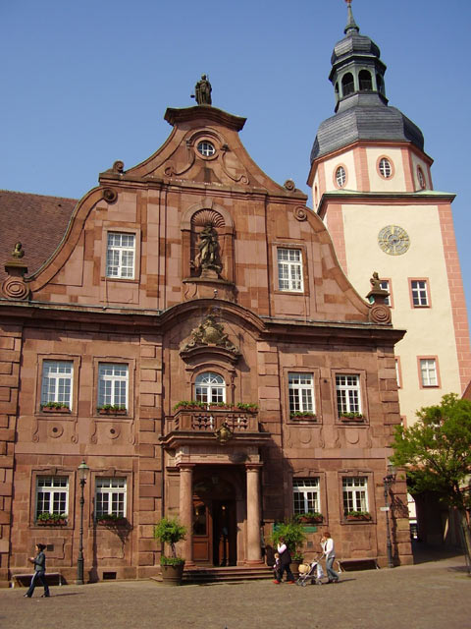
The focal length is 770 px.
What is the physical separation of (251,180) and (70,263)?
7.98 metres

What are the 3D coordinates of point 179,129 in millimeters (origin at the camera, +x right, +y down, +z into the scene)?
(-2167, -7103, 29406)

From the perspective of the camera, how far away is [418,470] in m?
22.0

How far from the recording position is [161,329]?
1030 inches

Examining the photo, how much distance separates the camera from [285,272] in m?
28.8

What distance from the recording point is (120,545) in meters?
23.9

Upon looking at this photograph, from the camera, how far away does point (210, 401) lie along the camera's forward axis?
86.1 ft

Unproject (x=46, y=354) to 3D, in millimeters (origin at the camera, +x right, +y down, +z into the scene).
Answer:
(-6179, 1300, 25047)

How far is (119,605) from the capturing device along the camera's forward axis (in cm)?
1697

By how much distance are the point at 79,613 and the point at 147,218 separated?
50.1ft

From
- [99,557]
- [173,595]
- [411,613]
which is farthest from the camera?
[99,557]

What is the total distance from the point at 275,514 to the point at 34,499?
779 centimetres

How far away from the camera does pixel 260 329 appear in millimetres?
27078

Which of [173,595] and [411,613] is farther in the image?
[173,595]

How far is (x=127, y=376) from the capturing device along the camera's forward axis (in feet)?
84.3

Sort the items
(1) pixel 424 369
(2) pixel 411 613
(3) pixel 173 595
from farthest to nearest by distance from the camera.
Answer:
(1) pixel 424 369
(3) pixel 173 595
(2) pixel 411 613

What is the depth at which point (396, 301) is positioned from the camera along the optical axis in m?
37.0

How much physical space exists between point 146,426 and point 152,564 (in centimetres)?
433

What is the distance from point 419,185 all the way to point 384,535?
20846mm

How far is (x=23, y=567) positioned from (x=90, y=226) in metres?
11.6

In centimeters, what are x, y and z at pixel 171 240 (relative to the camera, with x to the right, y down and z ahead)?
(-232, -268, 2769)

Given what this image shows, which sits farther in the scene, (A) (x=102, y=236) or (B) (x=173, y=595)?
(A) (x=102, y=236)
